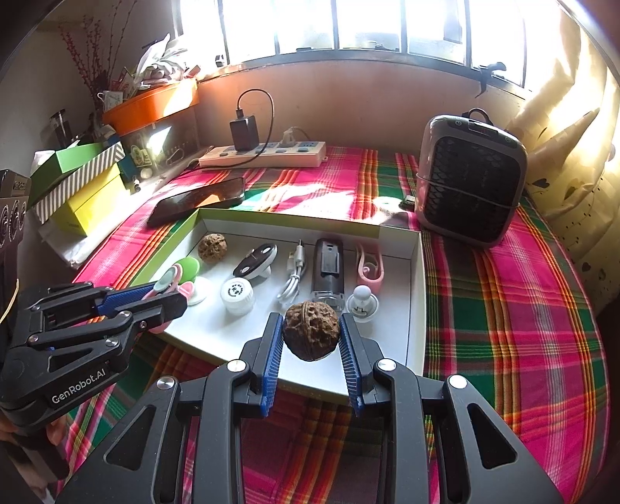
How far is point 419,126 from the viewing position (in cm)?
39.8

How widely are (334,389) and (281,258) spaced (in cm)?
13.2

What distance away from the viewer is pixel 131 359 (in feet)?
0.53

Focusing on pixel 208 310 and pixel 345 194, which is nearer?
pixel 208 310

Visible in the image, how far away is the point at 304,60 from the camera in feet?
1.24

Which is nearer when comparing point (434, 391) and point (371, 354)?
point (434, 391)

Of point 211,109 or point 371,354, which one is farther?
point 211,109

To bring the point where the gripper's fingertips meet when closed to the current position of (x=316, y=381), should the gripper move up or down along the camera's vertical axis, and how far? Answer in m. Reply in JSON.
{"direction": "down", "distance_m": 0.046}

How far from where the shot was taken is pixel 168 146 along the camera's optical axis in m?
0.47

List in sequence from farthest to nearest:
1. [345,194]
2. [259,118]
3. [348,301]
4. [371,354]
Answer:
[259,118] → [345,194] → [348,301] → [371,354]

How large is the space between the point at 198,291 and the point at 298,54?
0.51 meters

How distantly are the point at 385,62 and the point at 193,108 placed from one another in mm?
482

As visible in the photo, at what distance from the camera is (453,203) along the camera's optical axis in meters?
0.20

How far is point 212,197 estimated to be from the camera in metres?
0.32

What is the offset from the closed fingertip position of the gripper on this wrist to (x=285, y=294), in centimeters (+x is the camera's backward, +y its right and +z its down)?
(-6.2, -2.0, -0.9)

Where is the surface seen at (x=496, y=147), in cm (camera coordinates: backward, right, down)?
(-14.8, 17.0, -10.2)

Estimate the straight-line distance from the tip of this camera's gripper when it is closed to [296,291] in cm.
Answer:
7.2

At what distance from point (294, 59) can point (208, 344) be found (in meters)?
0.55

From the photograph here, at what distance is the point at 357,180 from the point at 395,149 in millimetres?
192

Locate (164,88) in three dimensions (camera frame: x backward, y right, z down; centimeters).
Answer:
(-35.2, -31.6, -37.7)

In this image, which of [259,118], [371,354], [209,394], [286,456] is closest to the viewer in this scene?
[209,394]

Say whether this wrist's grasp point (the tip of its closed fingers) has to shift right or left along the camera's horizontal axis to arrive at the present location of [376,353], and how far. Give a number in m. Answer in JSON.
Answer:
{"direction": "right", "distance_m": 0.026}

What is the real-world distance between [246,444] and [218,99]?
67.9 centimetres

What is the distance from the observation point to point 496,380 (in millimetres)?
124

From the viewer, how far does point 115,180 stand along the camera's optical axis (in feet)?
1.21

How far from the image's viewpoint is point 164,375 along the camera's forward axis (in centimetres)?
15.3

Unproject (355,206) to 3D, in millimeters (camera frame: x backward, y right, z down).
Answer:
(-290, 60, -67)
